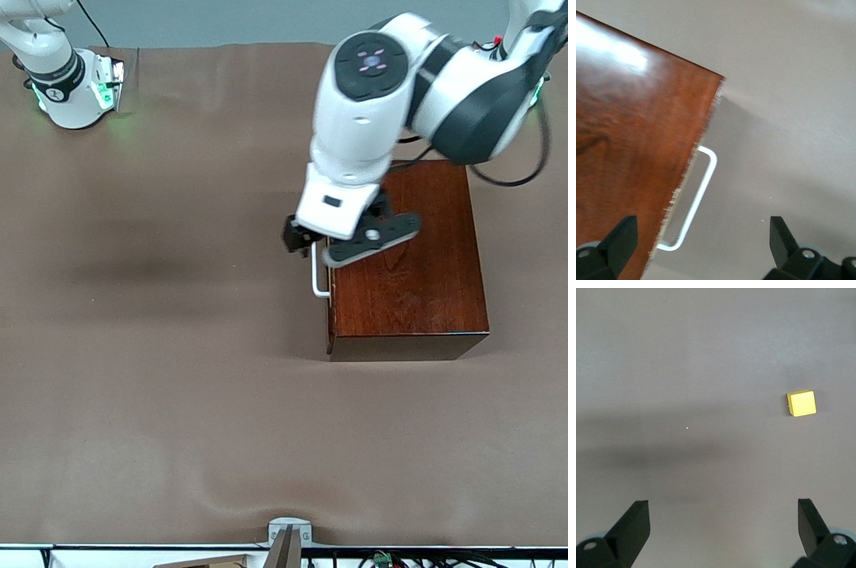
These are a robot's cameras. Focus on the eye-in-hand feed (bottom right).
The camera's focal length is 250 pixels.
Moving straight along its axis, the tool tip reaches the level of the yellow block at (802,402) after 39.2 centimetres.
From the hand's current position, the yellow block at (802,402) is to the right.
